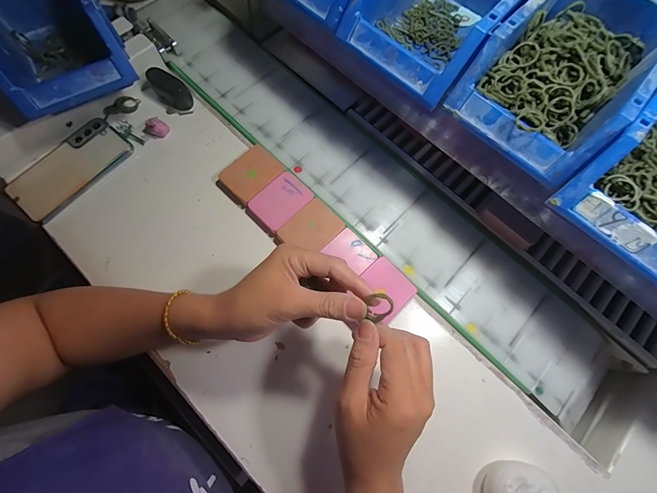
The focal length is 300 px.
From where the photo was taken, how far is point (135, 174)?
390 mm

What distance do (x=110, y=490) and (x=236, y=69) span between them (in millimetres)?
478

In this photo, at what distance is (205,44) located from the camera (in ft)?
1.444

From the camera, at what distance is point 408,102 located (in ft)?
1.003

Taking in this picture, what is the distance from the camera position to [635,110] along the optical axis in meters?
0.218

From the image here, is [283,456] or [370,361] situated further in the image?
[283,456]

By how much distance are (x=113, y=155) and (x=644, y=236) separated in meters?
0.556

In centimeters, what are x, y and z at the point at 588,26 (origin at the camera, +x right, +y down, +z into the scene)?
(24.6, -20.8, 28.1)

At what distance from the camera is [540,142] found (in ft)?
0.821

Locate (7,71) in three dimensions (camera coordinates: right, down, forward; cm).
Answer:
(-37.6, -20.6, 34.8)

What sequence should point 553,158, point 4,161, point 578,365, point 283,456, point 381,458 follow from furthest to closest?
1. point 4,161
2. point 578,365
3. point 283,456
4. point 553,158
5. point 381,458

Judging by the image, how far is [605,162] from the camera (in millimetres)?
222

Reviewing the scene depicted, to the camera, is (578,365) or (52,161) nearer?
(578,365)

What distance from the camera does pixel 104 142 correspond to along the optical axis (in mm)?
390

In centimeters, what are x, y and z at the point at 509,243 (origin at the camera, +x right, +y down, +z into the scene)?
(22.8, -0.3, 37.4)

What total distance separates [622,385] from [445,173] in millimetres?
329

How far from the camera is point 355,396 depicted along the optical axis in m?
0.219

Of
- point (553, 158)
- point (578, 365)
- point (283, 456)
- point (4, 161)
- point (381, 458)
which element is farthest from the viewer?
point (4, 161)

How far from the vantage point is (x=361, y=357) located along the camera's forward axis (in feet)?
0.732

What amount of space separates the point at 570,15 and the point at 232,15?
445 millimetres

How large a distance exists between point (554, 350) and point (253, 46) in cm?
57.0

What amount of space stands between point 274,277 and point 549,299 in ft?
1.096

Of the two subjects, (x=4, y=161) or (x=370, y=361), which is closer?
(x=370, y=361)
